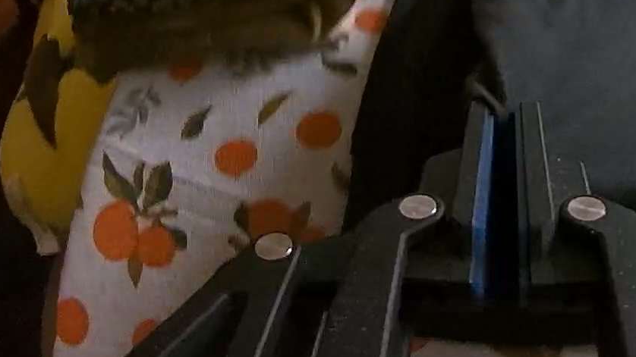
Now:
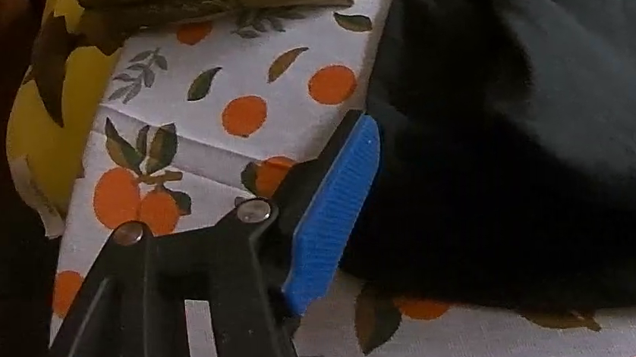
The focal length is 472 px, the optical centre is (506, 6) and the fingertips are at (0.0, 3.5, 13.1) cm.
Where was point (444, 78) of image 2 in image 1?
[424, 128]
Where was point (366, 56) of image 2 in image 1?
[352, 103]
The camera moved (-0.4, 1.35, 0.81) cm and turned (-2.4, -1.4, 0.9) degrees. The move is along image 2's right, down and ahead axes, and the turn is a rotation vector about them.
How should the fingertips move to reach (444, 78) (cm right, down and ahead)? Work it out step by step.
Same point in image 1: (424, 128)
Lens distortion: too large to triangulate
Depth by eye ~ 17.6 cm
Right of the camera = (x - centre x) * depth / focal length = (444 - 506) * 17.6 / 472 = -2.3 cm
Down from the camera = (y - centre y) * depth / focal length = (78 - 6) * 17.6 / 472 = 2.7 cm
From the fingertips = (right, down, depth) - fingertips = (-2.3, 2.7, 17.6) - (0.0, 3.5, 13.1) = (-2.3, -0.8, 4.5) cm
Between the fingers? no
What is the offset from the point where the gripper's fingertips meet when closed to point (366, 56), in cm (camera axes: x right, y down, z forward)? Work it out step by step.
Same point in image 1: (352, 103)
Lens distortion: too large to triangulate
Depth by eye ~ 19.1 cm
Right of the camera ~ -5.8 cm
Down from the camera ~ 2.1 cm
From the fingertips = (right, down, depth) - fingertips = (-5.8, 2.1, 19.1) - (0.0, 3.5, 13.1) = (-5.8, -1.4, 6.0) cm
Between the fingers? no
